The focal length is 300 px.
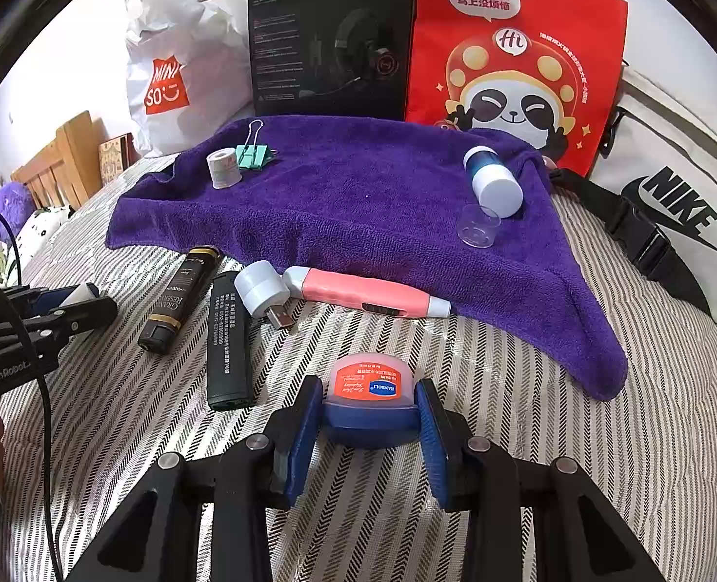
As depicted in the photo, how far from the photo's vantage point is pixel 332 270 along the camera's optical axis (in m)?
0.158

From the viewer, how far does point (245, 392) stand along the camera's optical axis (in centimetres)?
11.4

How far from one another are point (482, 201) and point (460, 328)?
112 millimetres

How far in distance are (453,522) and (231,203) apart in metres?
0.258

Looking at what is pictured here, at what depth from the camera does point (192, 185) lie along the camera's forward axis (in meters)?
0.250

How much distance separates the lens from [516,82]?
0.222 metres

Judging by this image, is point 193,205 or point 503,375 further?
point 193,205

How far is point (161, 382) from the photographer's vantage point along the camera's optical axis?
123 mm

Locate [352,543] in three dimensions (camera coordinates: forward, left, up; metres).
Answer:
(0.080, 0.003, -0.090)

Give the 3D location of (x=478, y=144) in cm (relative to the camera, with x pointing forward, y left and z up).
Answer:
(25.5, -11.7, 14.7)

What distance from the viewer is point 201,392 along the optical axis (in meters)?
0.122

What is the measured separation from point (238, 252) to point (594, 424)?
220mm

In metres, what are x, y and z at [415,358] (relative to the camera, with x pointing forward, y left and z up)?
(0.135, -0.027, -0.031)

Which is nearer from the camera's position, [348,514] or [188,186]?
[348,514]

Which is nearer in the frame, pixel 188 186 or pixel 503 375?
pixel 503 375

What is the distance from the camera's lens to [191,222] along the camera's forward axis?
0.169 metres

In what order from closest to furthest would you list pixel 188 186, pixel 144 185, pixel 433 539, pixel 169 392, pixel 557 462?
pixel 557 462 < pixel 433 539 < pixel 169 392 < pixel 144 185 < pixel 188 186

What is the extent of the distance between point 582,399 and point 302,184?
0.827 ft

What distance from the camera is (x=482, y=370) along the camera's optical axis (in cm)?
12.9

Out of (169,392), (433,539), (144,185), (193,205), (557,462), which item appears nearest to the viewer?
(557,462)

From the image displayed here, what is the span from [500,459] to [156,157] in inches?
21.33

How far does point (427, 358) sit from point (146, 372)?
147 mm

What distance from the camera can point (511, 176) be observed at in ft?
0.640
